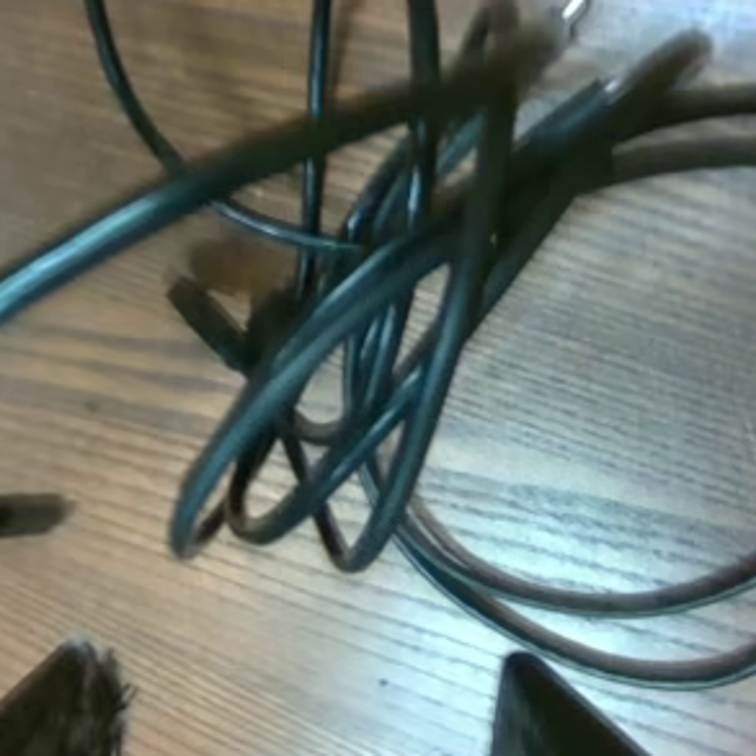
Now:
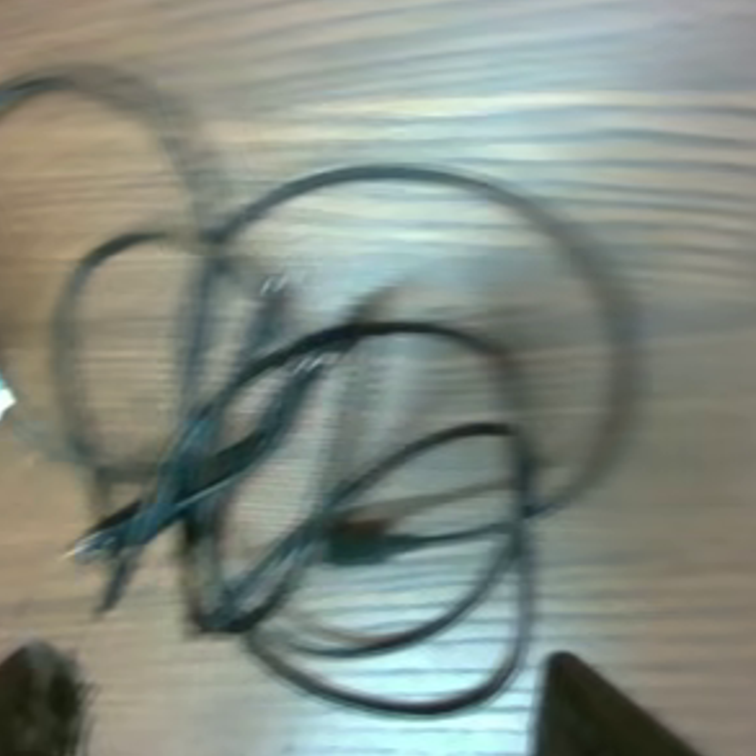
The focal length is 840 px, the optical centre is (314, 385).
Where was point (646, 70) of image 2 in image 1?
out of view
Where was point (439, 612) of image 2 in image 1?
[656, 600]
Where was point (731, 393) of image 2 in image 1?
out of view
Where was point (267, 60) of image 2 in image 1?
out of view
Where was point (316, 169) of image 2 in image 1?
out of view
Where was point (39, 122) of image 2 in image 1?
out of view
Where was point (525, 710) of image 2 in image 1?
out of view
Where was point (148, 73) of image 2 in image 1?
out of view
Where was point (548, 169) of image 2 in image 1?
out of view
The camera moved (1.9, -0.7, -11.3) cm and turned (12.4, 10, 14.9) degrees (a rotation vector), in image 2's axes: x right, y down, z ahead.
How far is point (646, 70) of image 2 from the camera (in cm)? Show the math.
Same point in image 1: out of view, so can't triangulate
Depth ≈ 27.4 cm
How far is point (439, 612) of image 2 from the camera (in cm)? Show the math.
Same point in image 1: (656, 600)
Lens distortion: small
Without the rotation = (656, 600) rotated by (-12.4, -10, -14.9) degrees = (580, 706)
Parallax in x = 580 - 439 = 141 px
Pixels from centre = 580 - 314 = 266 px
Depth = (focal length · move right - pixels from centre · move ahead) / parallax = (840 · 1.9 - 266 · (-11.3)) / 141 = (1596 - (-3005.8)) / 141 = 4601.8 / 141 = 32.6 cm
